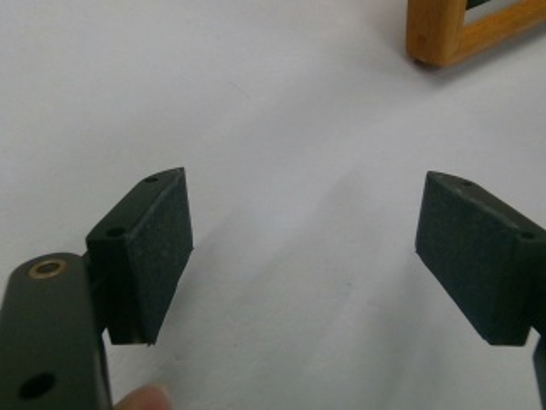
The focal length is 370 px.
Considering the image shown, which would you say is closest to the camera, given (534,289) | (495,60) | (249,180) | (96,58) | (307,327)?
(534,289)

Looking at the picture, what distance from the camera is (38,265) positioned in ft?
0.224

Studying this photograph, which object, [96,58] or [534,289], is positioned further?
[96,58]

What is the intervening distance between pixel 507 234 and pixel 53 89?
16.0 centimetres

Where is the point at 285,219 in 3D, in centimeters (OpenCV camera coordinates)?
(0.4, 0.5, 12.9)

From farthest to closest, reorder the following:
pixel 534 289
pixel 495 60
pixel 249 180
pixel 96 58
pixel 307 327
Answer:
1. pixel 495 60
2. pixel 96 58
3. pixel 249 180
4. pixel 307 327
5. pixel 534 289

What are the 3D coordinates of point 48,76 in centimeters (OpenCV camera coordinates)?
(-9.0, -5.2, 14.9)

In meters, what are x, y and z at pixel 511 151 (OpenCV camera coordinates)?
(0.098, -0.022, 0.150)

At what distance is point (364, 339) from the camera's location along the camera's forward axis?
4.40 inches

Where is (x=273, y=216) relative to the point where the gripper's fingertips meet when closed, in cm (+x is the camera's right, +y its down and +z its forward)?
(-0.6, 0.8, 2.1)

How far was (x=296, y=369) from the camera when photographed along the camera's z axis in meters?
0.107

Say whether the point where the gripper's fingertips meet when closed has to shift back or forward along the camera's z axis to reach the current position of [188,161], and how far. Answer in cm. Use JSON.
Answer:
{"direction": "forward", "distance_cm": 2.9}

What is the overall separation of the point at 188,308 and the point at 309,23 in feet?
0.466

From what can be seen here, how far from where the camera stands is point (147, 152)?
0.137 metres

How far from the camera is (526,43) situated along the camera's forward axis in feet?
0.605

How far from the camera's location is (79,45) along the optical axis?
15.8cm

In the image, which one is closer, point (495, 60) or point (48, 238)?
point (48, 238)

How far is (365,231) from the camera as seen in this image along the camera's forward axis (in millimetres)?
129

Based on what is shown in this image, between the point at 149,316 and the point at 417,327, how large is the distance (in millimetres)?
82

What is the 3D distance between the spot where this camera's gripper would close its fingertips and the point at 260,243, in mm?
26

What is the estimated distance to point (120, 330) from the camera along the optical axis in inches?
2.91

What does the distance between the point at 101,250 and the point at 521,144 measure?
16.3 centimetres

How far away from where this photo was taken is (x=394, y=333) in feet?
0.371

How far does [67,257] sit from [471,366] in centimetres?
11.4

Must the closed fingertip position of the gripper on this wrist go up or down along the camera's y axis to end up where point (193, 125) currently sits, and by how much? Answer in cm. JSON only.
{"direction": "up", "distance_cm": 2.6}

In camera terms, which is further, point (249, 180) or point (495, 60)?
point (495, 60)

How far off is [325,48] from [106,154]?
10.6 centimetres
